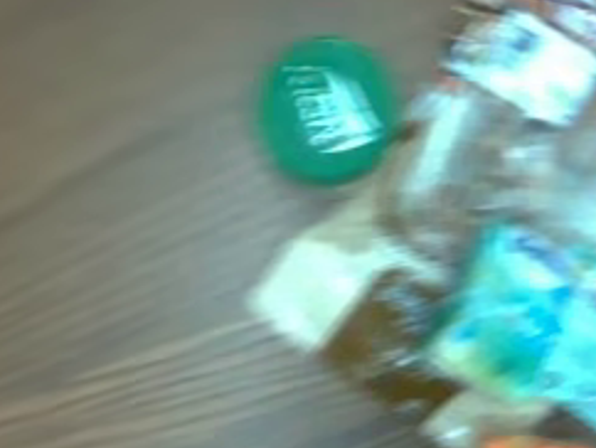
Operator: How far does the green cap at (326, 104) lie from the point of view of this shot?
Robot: Roughly 352 mm.
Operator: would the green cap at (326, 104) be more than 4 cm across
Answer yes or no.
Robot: Yes.
